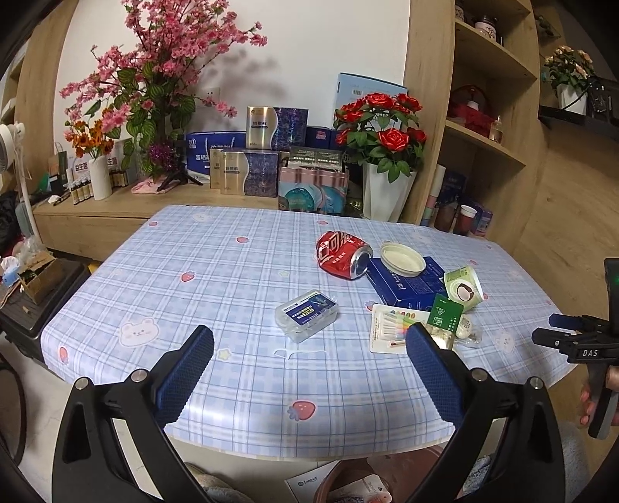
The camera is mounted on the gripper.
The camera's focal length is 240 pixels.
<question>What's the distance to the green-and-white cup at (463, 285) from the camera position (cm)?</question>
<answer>33.9 cm.</answer>
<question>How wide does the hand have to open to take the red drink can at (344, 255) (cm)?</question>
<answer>10.3 cm.</answer>
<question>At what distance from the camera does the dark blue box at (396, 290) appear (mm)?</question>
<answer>347 mm.</answer>
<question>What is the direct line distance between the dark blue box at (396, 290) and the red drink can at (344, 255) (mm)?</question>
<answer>125 mm.</answer>
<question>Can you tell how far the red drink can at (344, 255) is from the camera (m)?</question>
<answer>0.437 m.</answer>
